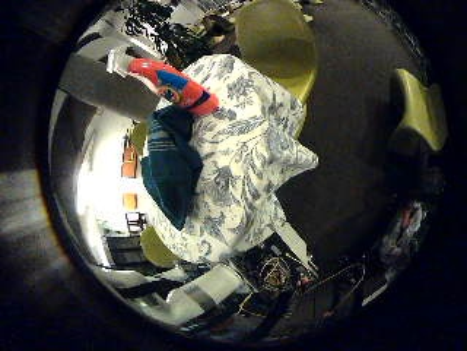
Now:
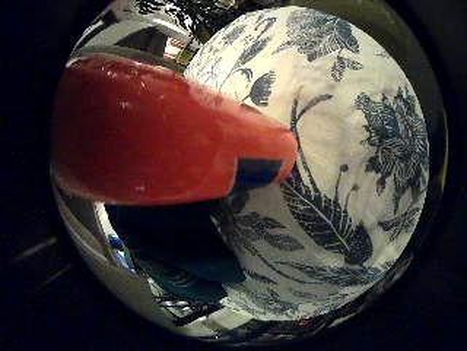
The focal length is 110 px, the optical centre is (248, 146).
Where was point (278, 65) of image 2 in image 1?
[211, 82]
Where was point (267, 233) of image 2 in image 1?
[208, 127]
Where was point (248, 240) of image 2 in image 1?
[203, 137]
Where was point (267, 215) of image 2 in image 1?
[207, 122]
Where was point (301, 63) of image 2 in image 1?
[217, 81]
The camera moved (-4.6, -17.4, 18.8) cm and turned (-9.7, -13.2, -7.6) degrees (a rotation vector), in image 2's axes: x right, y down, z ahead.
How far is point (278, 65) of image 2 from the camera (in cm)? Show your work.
Match in image 1: (211, 82)
Lens distortion: too large to triangulate
Estimated depth ≈ 9.2 cm
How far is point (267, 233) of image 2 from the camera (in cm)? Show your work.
Match in image 1: (208, 127)
Lens distortion: too large to triangulate
Estimated depth ≈ 7.8 cm
